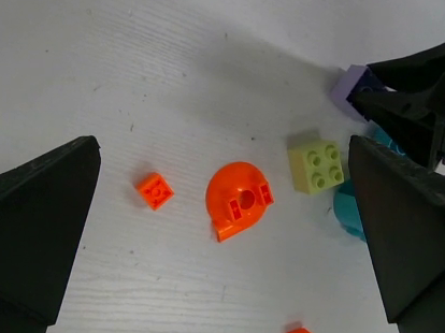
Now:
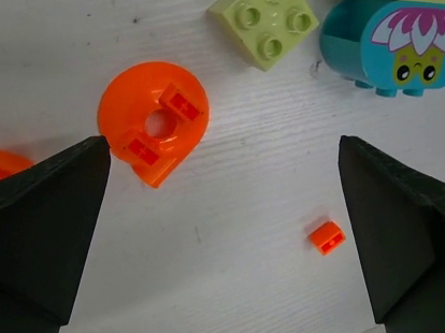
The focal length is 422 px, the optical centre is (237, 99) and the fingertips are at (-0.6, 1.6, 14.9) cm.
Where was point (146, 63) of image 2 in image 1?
[248, 163]
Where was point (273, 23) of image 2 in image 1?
[324, 169]
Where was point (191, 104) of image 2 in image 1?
[269, 194]
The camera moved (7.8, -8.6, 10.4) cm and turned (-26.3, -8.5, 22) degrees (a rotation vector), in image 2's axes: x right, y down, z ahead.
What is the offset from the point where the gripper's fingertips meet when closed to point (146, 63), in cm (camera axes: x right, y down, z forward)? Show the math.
Same point in image 1: (248, 163)
Lens distortion: small
With the camera's turn undone = (248, 163) rotated by (26.3, 8.5, -22) degrees = (298, -54)
Parallax in x = 298 - 146 = 152 px
Pixels from centre = 298 - 237 = 61 px
Depth = (focal length × move right - pixels from centre × move ahead) / parallax = (422 × 7.8 - 61 × 10.4) / 152 = (3291.6 - 634.4) / 152 = 2657.2 / 152 = 17.5 cm
Right of the camera = (x - centre x) × depth / focal length = (146 - 237) × 17.5 / 422 = -3.8 cm
Down from the camera = (y - centre y) × depth / focal length = (63 - 99) × 17.5 / 422 = -1.5 cm
Offset = (right, down, depth) - fingertips = (-3.8, -1.5, 17.5) - (-0.6, 1.6, 14.9) = (-3.2, -3.1, 2.6) cm
Between the fingers? no
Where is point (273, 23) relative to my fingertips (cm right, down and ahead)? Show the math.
Same point in image 1: (324, 169)
Lens distortion: small
With the camera's turn undone = (324, 169) rotated by (26.3, 8.5, -22) degrees = (380, -82)
Parallax in x = 380 - 273 = 107 px
Pixels from centre = 380 - 237 = 143 px
Depth = (focal length × move right - pixels from centre × move ahead) / parallax = (422 × 7.8 - 143 × 10.4) / 107 = (3291.6 - 1487.2) / 107 = 1804.4 / 107 = 16.9 cm
Right of the camera = (x - centre x) × depth / focal length = (273 - 237) × 16.9 / 422 = 1.4 cm
Down from the camera = (y - centre y) × depth / focal length = (23 - 99) × 16.9 / 422 = -3.0 cm
Offset = (right, down, depth) - fingertips = (1.4, -3.0, 16.9) - (-0.6, 1.6, 14.9) = (2.0, -4.6, 2.0) cm
Between the fingers? no
